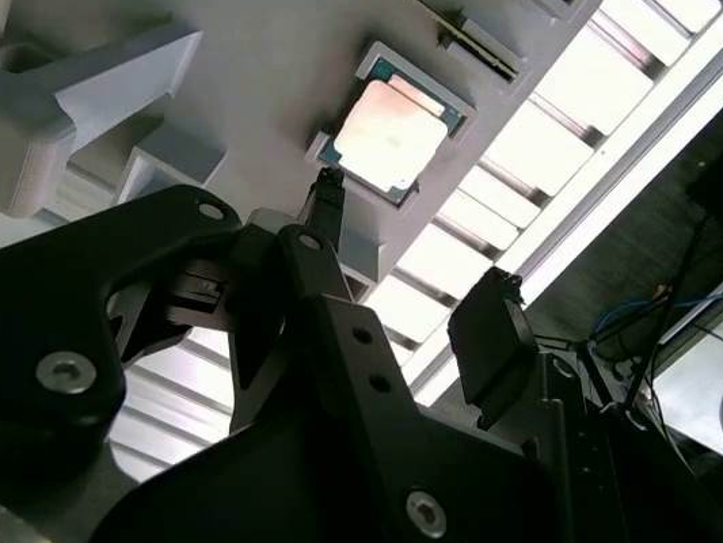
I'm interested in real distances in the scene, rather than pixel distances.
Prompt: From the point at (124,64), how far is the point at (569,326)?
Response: 135.5 cm

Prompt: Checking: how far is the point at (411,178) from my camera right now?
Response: 26.3 cm

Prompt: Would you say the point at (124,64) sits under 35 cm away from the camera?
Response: Yes

